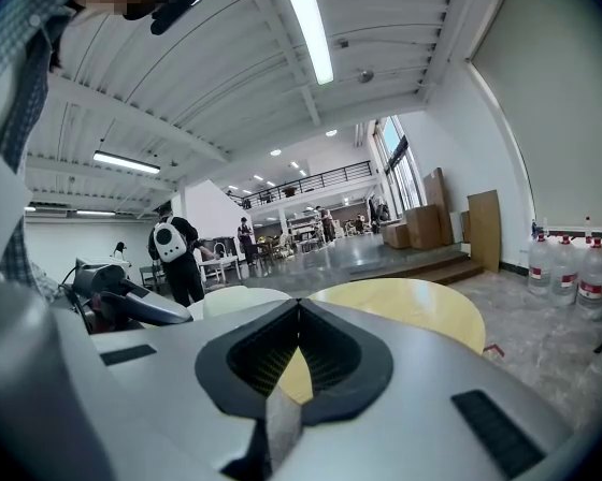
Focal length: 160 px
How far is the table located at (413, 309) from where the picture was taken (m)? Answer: 0.39
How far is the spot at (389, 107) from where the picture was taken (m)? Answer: 1.93
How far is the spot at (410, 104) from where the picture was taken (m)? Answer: 1.82
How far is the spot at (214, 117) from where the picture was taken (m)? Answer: 1.76
